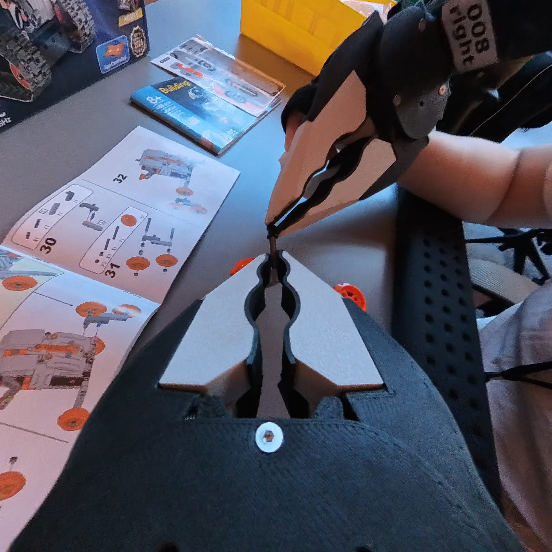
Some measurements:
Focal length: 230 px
**depth from camera for the point at 462,105
(in mm) Leave out the unit.**
848

**Compare the point at 410,368 with the point at 348,271: which one is closer to the camera?**
point at 410,368

**Less than 260 millimetres between the lens and the point at 7,541?**
yep

**Depth of the point at 86,281 from the viewer in mm? Leave out the unit.**
177

**I need to know: is the point at 128,28 nearer the camera than the point at 258,245 is?**
nope

